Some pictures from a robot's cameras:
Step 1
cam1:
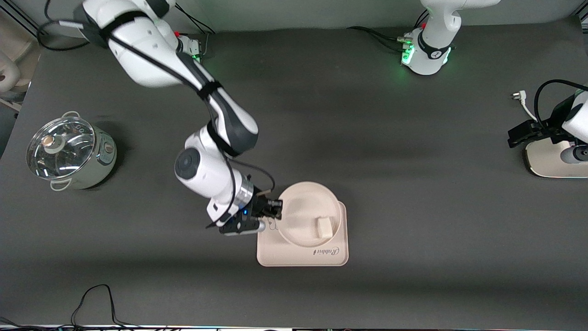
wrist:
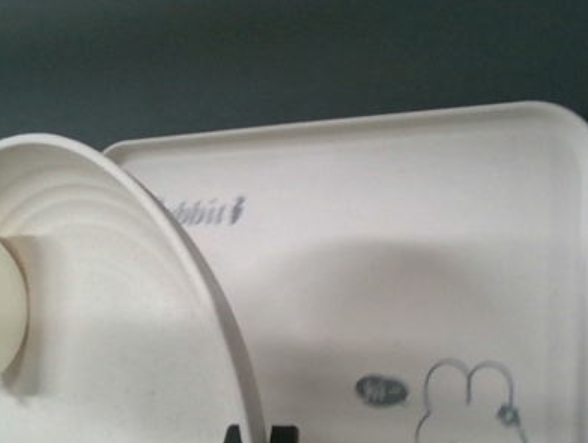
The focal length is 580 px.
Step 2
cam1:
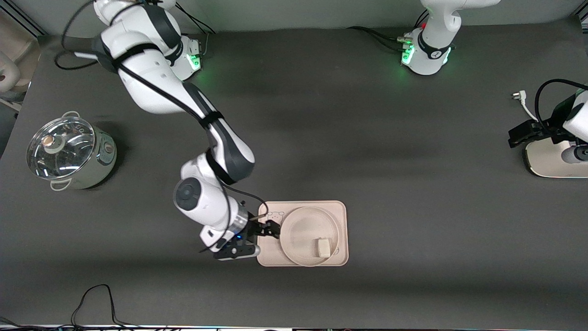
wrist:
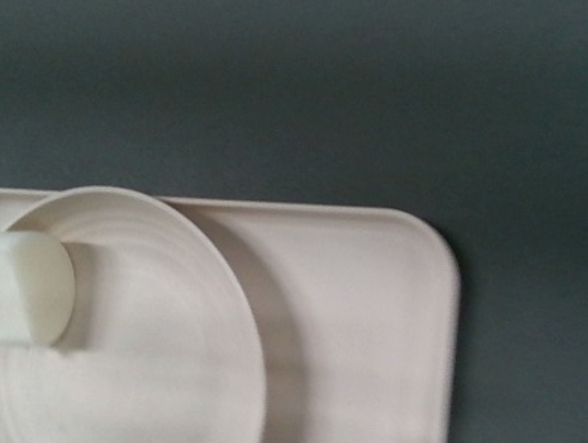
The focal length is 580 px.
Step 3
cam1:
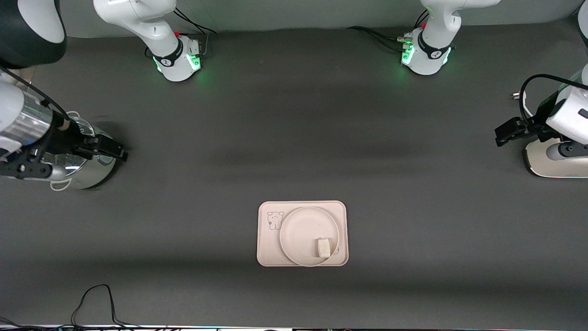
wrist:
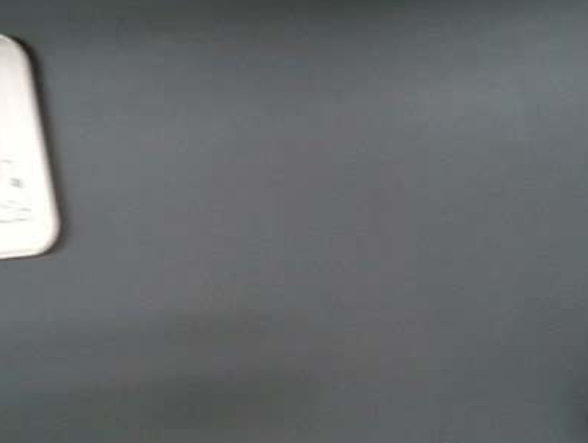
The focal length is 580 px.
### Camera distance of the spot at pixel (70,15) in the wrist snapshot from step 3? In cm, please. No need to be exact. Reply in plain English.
The distance from the camera to the spot at pixel (70,15) in the wrist snapshot from step 3 comes out to 58 cm.

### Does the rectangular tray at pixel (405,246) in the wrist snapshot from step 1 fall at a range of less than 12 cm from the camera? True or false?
false

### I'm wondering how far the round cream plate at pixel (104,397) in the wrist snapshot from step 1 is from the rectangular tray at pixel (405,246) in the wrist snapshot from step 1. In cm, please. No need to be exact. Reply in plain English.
Between the rectangular tray at pixel (405,246) in the wrist snapshot from step 1 and the round cream plate at pixel (104,397) in the wrist snapshot from step 1, the distance is 16 cm.

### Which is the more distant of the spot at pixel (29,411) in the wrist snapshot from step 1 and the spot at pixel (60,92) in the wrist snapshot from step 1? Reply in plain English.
Out of the spot at pixel (29,411) in the wrist snapshot from step 1 and the spot at pixel (60,92) in the wrist snapshot from step 1, the one further from the camera is the spot at pixel (60,92) in the wrist snapshot from step 1.

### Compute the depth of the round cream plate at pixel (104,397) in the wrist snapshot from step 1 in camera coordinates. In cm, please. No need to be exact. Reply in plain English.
By my estimate, the round cream plate at pixel (104,397) in the wrist snapshot from step 1 is 20 cm from the camera.

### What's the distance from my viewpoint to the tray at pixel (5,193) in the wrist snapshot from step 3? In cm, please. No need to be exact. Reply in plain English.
By my estimate, the tray at pixel (5,193) in the wrist snapshot from step 3 is 60 cm from the camera.

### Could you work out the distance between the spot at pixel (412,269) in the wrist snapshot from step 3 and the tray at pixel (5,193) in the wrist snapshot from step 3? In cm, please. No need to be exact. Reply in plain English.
The estimated distance from the tray at pixel (5,193) in the wrist snapshot from step 3 to the spot at pixel (412,269) in the wrist snapshot from step 3 is 42 cm.

